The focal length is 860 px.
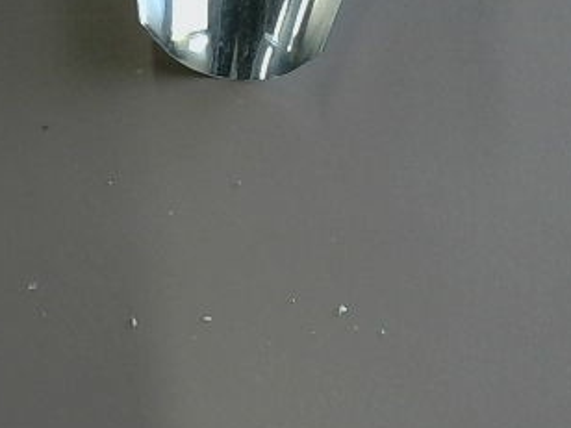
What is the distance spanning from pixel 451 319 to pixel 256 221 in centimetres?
8.3

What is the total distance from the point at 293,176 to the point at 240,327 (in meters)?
0.062

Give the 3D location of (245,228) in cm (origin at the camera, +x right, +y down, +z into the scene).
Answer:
(-1.6, 0.6, 33.1)

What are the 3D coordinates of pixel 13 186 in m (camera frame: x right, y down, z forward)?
(-0.107, -0.011, 0.330)

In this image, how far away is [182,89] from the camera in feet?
1.081

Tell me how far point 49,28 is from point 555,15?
192 millimetres

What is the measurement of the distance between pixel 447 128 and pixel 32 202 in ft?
0.533

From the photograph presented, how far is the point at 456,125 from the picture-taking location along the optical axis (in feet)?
1.084

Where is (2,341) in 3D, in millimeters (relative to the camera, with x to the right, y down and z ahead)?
(-112, 51, 331)

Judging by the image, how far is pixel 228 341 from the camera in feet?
1.091

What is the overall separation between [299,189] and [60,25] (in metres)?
0.113

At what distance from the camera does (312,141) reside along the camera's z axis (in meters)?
0.330

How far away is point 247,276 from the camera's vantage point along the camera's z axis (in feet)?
1.089

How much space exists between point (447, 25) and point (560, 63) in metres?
0.044

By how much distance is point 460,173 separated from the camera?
331 mm

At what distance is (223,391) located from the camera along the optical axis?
33.3 cm

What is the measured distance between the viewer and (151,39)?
32.9 cm

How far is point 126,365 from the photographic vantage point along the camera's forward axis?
1.090ft
